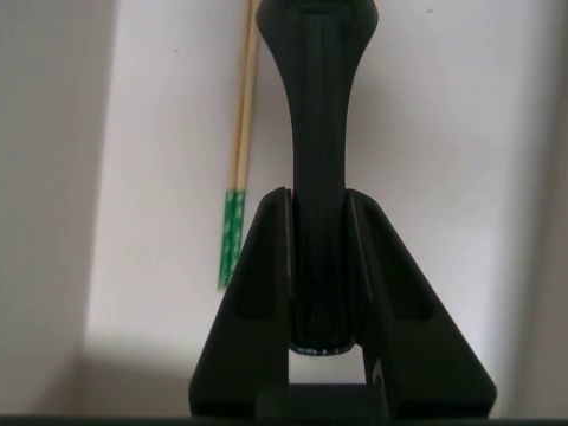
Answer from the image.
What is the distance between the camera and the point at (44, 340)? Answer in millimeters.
about 270 millimeters
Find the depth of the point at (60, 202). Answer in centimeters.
about 27.0 centimeters
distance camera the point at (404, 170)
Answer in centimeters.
about 27.6 centimeters
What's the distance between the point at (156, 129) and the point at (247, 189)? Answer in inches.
about 3.4 inches
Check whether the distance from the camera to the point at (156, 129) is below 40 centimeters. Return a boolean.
true
